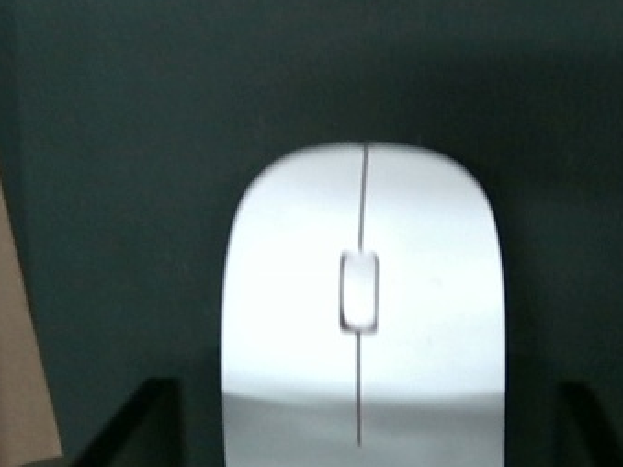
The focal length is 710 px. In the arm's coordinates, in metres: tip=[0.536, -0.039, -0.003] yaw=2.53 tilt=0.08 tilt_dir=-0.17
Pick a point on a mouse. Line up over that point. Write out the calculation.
Mouse: pixel (362, 341)
Where the gripper would land: (367, 429)
Error right in the image ~ 0.003 m
Error up in the image ~ 0.030 m
Image right, in the arm's axes = (cos(yaw), sin(yaw)) = (cos(2.53), sin(2.53)) = (-0.819, 0.574)
Image up, in the arm's axes = (-sin(yaw), cos(yaw)) = (-0.574, -0.819)
Move = error right * image right + error up * image up = 0.003 * (-0.819, 0.574) + 0.030 * (-0.574, -0.819) = (-0.020, -0.023) m
Target = tip + move = (0.536, -0.039) + (-0.020, -0.023) = (0.516, -0.062) m
Length of the move = sqrt((-0.020)**2 + (-0.023)**2) = 0.030 m
Lined up to begin with (within 0.02 m)? 0.030 >= 0.02, so no
